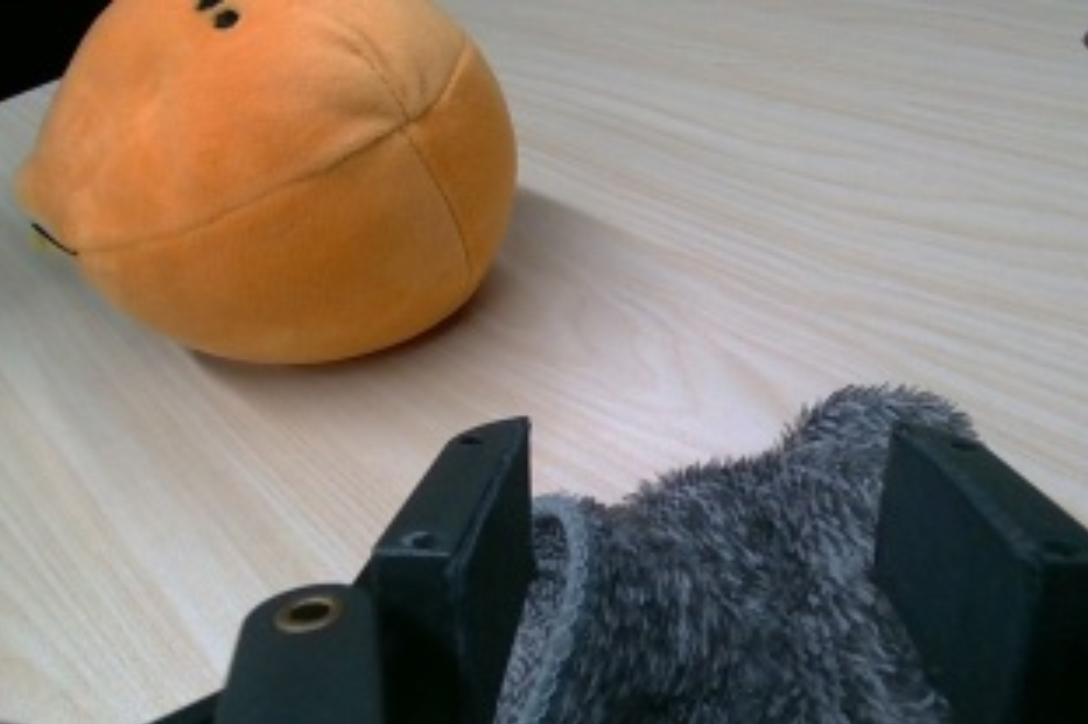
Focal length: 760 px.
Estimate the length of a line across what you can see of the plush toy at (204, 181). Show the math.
Actual size ~ 15.0 cm
Endpoints: (19, 181), (512, 181)
Apparent size = 512 - 19 = 493 px
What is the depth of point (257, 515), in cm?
20.5
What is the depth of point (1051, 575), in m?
0.07
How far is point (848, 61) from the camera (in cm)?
34.0
